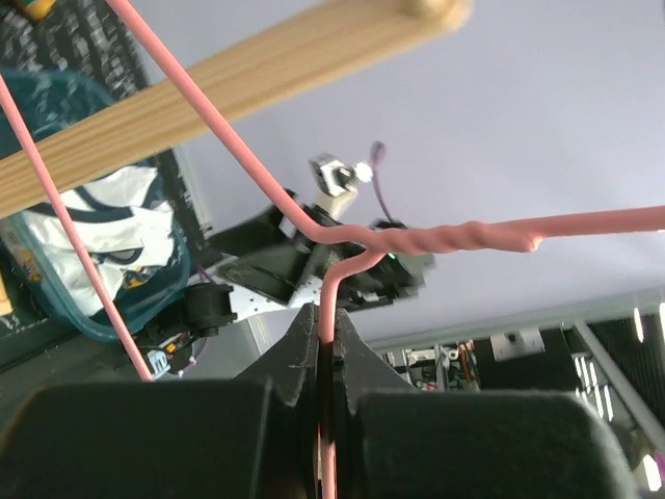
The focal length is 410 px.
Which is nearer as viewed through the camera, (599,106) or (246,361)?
(599,106)

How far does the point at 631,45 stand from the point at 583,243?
0.362 metres

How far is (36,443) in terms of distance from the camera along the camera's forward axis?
0.030 m

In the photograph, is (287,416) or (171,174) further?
(171,174)

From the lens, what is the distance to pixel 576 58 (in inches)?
28.63

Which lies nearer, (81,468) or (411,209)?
(81,468)

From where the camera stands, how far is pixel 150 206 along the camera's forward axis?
0.609 metres

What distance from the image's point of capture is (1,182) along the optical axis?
38.3 cm

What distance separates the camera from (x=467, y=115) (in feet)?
2.637

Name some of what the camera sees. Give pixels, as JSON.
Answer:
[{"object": "bare pink hanger", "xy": [457, 237]}]

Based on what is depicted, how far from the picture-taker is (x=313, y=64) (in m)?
0.278

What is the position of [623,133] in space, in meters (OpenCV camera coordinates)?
(0.536, -0.221, 0.740)

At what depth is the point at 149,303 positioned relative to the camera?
0.648 metres

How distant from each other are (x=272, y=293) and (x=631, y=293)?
77.7 cm

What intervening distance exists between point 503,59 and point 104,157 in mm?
723

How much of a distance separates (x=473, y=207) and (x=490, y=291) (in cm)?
19.0

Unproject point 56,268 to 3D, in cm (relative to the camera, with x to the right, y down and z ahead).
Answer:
(-36.2, 2.0, 52.3)

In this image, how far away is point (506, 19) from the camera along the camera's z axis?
2.428 ft
